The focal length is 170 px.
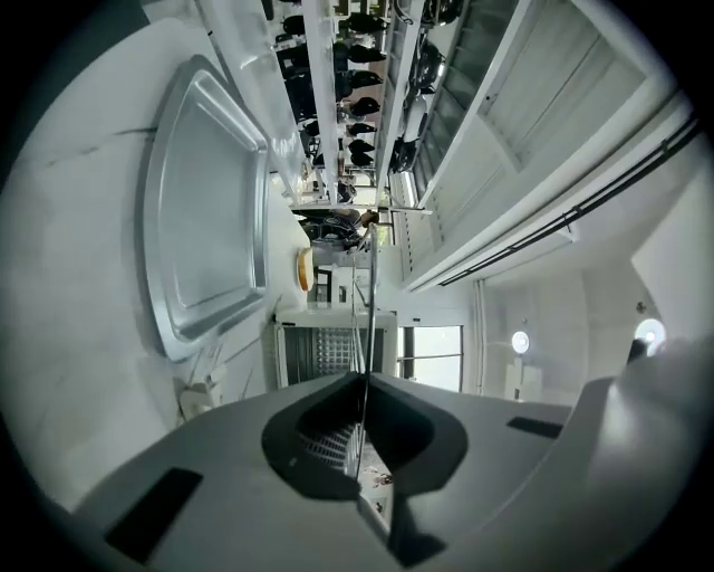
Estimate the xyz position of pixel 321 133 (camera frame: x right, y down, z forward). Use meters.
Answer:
(-0.217, -1.019, 0.856)

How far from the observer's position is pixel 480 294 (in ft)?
14.578

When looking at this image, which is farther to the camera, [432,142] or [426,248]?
[426,248]

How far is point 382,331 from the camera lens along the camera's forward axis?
347 mm

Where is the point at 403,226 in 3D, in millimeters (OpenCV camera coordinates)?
(1582, -2105, 5261)

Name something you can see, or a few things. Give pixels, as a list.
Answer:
- rack wire (372, 302)

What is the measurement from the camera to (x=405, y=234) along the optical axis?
516.2 centimetres

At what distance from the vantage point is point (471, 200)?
2.131 m

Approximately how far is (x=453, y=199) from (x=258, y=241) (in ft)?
11.271

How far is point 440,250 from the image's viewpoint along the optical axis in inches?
105.96

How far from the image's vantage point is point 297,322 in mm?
339

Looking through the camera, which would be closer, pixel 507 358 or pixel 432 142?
pixel 432 142

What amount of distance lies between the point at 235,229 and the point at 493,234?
7.941 feet

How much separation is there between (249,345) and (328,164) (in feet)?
4.513

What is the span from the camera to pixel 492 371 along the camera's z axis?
12.773 feet

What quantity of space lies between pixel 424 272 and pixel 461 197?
1.594m

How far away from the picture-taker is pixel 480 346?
417.8cm
